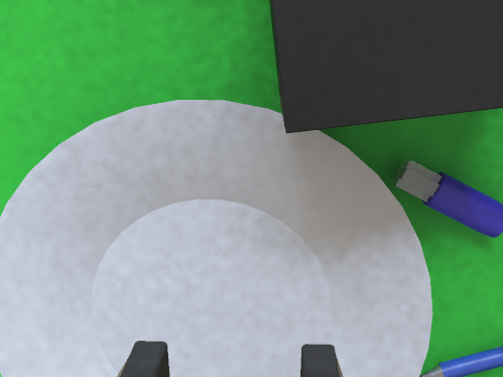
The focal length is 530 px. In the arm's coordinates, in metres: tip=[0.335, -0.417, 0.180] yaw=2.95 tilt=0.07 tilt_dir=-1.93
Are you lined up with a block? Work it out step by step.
Block: pixel (434, 56)
Where the gripper would land: (248, 254)
Gap right in the image ≈ 0.048 m
Gap up in the image ≈ 0.080 m
Image right, in the arm's axes = (cos(yaw), sin(yaw)) = (cos(2.95), sin(2.95)) = (-0.982, 0.190)
Image up, in the arm's axes = (-sin(yaw), cos(yaw)) = (-0.190, -0.982)
Move = gap right × image right + gap up × image up = 0.048 × (-0.982, 0.190) + 0.080 × (-0.190, -0.982) = (-0.062, -0.069) m
New position = tip + move = (0.335, -0.417) + (-0.062, -0.069) = (0.273, -0.486) m
Length of the move = √((-0.062)² + (-0.069)²) = 0.093 m
Lined up (within 0.02 m)? 0.093 ≥ 0.02, so no
